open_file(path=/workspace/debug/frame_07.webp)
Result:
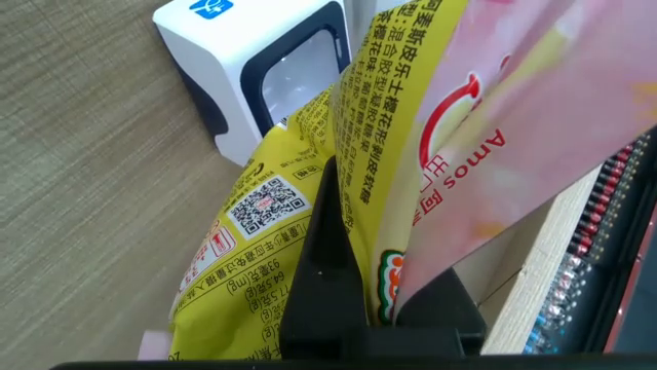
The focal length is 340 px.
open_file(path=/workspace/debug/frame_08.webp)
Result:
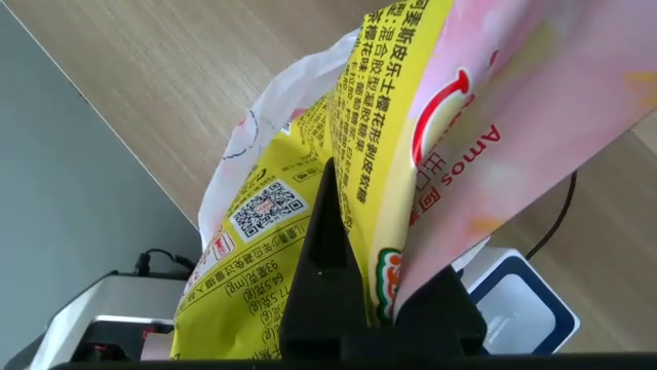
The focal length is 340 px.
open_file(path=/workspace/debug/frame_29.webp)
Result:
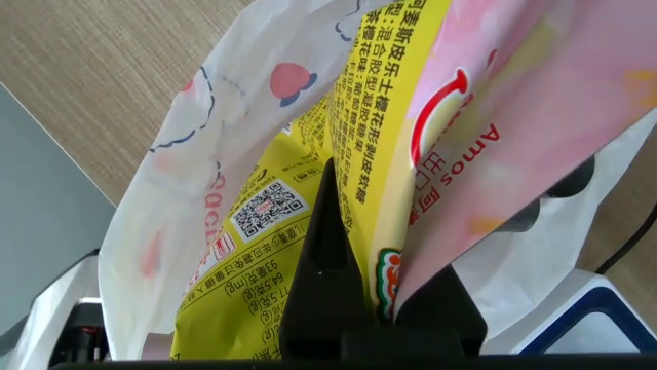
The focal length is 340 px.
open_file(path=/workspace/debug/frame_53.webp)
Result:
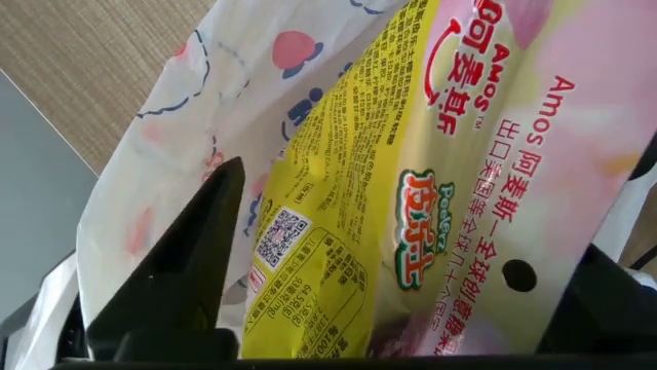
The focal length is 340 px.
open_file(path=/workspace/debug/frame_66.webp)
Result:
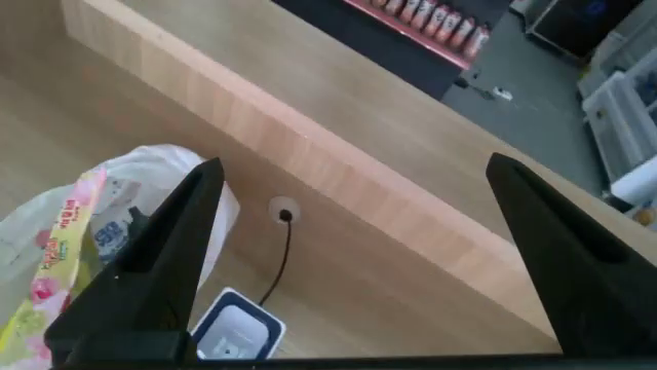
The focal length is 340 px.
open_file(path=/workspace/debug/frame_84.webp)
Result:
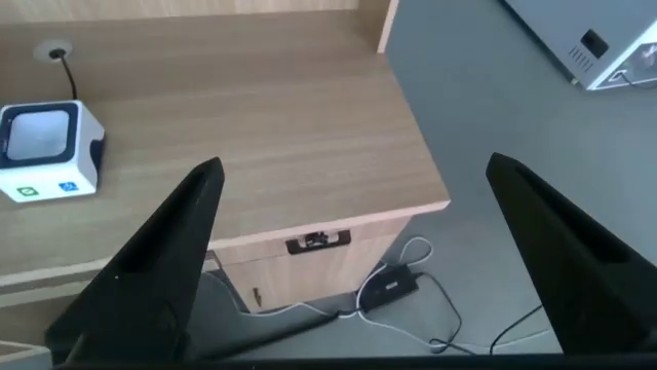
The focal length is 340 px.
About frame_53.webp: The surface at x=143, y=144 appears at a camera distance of 14.3 cm.
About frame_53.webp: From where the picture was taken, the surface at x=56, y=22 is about 22.1 cm away.
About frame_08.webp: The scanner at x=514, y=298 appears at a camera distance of 29.1 cm.
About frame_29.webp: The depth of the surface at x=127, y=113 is 24.2 cm.
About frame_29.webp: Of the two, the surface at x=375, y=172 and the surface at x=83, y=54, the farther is the surface at x=83, y=54.
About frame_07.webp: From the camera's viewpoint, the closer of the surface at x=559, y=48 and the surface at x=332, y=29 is the surface at x=559, y=48.
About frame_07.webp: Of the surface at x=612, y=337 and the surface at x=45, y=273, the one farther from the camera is the surface at x=612, y=337.
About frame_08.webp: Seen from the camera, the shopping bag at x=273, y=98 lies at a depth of 30.2 cm.
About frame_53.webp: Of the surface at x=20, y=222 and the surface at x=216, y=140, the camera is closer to the surface at x=216, y=140.
